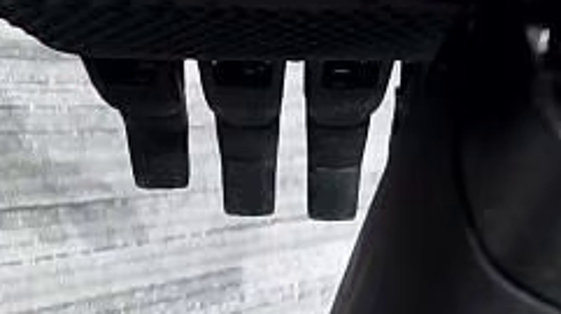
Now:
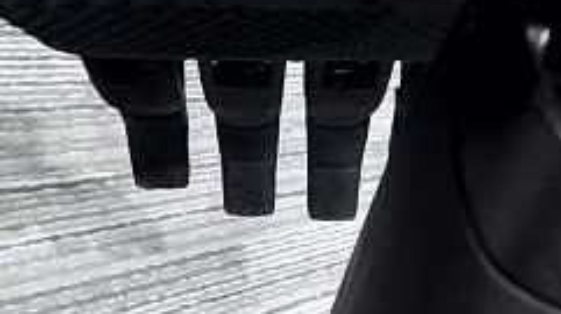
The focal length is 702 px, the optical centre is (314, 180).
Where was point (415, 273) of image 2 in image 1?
on the gripper
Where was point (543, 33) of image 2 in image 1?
on the gripper
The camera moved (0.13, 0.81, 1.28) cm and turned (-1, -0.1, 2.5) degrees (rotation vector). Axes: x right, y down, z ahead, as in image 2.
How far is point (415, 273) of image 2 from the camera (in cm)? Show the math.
In image 1: it moves with the camera, so can't triangulate
Estimated depth ≈ 6.5 cm
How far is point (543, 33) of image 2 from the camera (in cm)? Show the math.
In image 1: it moves with the camera, so can't triangulate
Estimated depth ≈ 5.9 cm
